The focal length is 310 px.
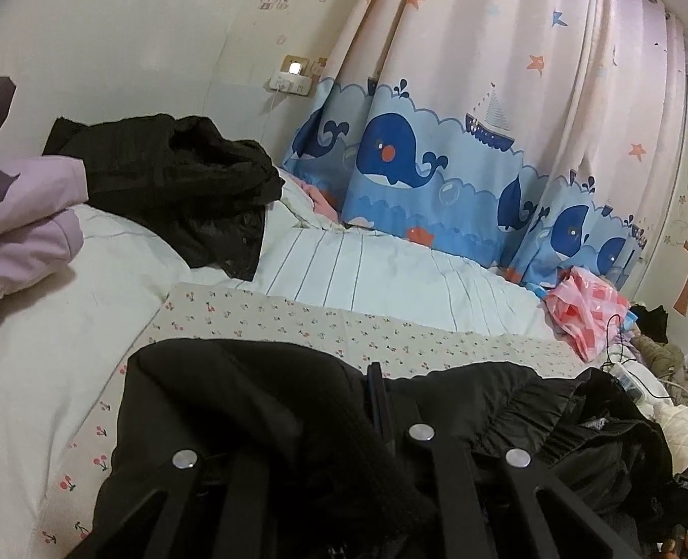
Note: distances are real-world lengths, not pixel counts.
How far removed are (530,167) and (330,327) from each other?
99.8 centimetres

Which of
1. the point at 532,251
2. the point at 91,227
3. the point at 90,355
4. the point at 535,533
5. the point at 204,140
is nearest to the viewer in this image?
the point at 535,533

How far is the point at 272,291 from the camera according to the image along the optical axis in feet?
1.901

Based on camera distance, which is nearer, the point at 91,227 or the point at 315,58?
the point at 91,227

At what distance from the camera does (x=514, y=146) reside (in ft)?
2.974

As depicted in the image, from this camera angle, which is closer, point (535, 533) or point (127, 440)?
point (535, 533)

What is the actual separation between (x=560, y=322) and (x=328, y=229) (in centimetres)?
74.8

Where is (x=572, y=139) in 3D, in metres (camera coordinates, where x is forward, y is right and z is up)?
(0.824, 0.817, 0.523)

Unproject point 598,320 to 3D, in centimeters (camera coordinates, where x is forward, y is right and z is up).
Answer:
(77.3, 83.7, -12.1)

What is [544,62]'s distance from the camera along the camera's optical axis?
758 millimetres

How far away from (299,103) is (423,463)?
3.677 ft

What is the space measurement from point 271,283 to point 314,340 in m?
0.175

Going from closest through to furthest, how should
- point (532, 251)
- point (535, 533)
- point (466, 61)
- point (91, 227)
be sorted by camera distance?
point (535, 533) → point (91, 227) → point (466, 61) → point (532, 251)

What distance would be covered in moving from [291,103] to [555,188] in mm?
961

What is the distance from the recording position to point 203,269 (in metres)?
0.528

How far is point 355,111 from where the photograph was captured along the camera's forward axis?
87.2 centimetres

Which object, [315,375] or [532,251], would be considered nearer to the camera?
[315,375]

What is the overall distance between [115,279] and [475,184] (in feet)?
3.379

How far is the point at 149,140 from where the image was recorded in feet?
1.468

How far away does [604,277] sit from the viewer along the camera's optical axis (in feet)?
3.514

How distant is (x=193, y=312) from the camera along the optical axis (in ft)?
1.369

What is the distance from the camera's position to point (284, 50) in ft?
2.872

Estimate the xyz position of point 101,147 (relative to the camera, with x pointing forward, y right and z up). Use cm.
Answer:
(38.8, -42.4, 23.9)
